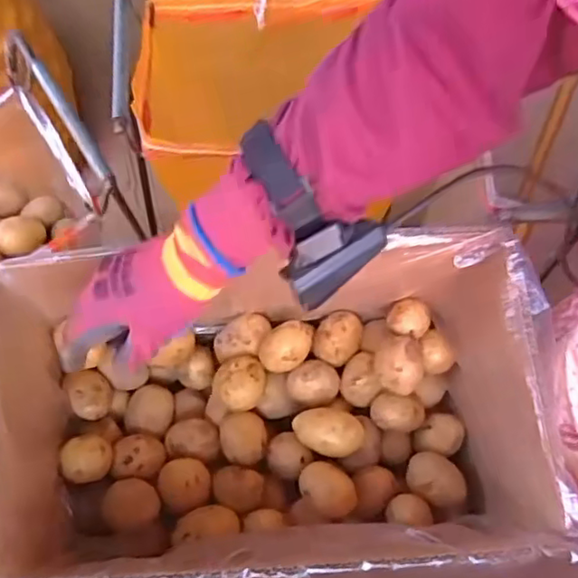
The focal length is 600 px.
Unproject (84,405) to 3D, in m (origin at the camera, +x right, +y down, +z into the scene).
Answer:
(-0.192, 0.115, 0.535)

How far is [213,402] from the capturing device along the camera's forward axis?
592 millimetres

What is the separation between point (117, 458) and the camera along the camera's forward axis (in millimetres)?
532

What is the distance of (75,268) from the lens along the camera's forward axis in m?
0.484

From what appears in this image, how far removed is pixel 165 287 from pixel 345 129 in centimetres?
14.9

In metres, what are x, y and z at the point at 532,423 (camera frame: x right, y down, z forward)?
(0.195, 0.116, 0.479)

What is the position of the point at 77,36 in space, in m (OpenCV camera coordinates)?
(-0.506, -0.559, 1.523)

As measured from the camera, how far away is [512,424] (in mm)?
503

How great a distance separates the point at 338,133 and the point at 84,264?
0.784 ft

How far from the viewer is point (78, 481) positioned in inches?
20.00

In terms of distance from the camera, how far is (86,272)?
0.486 metres

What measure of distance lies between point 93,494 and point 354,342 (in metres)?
0.291

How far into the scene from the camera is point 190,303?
0.401m

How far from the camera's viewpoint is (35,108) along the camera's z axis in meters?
0.663

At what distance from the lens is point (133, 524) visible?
50.4 cm
